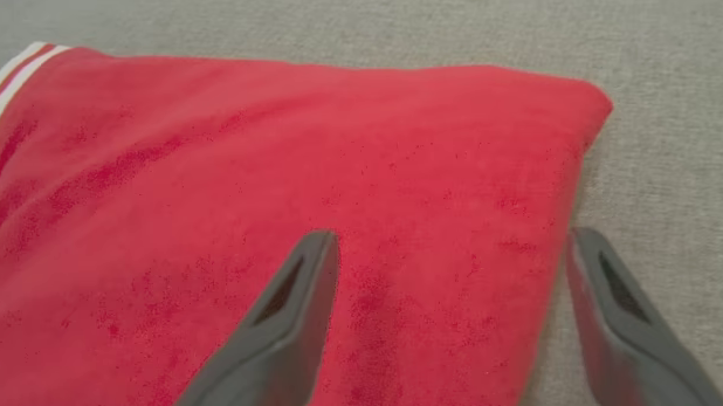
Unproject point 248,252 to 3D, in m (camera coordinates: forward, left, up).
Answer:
(0.158, 0.029, -0.013)

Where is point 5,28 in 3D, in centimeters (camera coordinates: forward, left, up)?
(34.2, 19.1, 9.5)

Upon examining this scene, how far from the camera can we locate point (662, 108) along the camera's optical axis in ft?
0.572

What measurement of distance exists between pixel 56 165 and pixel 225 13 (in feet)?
0.409

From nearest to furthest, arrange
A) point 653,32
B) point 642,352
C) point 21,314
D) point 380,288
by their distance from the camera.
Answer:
point 642,352 < point 380,288 < point 21,314 < point 653,32

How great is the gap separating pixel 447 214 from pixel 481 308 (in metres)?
0.027

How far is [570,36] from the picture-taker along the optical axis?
8.22 inches

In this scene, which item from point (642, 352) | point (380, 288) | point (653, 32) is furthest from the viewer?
point (653, 32)

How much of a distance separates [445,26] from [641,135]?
3.88 inches

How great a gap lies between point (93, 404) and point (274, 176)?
0.070 m

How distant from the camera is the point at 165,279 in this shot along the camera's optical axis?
15.9 cm

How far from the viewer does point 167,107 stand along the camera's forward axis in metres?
0.202

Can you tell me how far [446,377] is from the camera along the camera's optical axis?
130 mm

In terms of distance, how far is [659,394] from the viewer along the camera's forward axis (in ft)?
0.222

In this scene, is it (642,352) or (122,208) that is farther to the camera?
(122,208)

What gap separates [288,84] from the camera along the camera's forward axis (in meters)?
0.193

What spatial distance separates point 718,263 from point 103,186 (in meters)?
0.177

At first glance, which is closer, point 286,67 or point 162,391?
point 162,391

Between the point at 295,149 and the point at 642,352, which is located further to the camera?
the point at 295,149

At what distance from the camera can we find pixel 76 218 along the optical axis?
18.2 cm

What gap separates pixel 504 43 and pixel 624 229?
9.6 cm

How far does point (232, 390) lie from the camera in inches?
3.06

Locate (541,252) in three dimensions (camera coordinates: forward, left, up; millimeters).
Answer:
(139, -45, -12)
